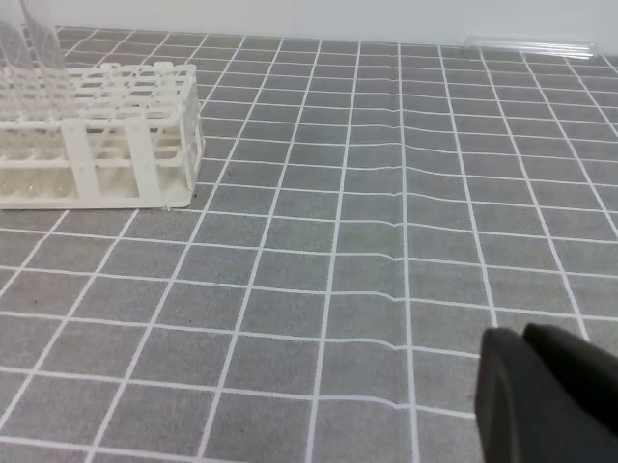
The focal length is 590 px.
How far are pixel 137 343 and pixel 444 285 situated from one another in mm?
191

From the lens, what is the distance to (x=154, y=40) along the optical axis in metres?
0.76

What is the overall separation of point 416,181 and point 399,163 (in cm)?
3.4

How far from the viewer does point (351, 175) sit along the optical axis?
492 mm

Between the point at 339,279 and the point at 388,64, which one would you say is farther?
the point at 388,64

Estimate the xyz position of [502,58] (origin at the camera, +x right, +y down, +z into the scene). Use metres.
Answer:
(0.250, -0.234, 0.728)

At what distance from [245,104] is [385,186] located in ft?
0.68

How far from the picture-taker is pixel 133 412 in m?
0.30

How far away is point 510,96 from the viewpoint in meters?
0.63

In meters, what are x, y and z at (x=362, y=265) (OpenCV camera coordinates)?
(0.042, 0.012, 0.393)

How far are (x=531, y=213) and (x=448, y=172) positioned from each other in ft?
0.27

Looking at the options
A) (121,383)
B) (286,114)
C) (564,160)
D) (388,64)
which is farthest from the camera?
(388,64)

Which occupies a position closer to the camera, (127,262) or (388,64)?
(127,262)

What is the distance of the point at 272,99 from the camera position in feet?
2.03

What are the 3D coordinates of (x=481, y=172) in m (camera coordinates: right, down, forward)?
(0.153, -0.064, 0.495)

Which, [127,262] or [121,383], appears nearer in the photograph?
[121,383]

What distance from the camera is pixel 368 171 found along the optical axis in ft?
1.63

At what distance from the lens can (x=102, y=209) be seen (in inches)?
17.20

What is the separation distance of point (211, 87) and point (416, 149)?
0.25 meters

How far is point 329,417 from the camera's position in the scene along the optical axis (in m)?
0.29

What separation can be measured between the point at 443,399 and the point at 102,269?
0.23 m

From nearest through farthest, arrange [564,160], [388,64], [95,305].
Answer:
1. [95,305]
2. [564,160]
3. [388,64]

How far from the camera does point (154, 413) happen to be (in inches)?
11.65
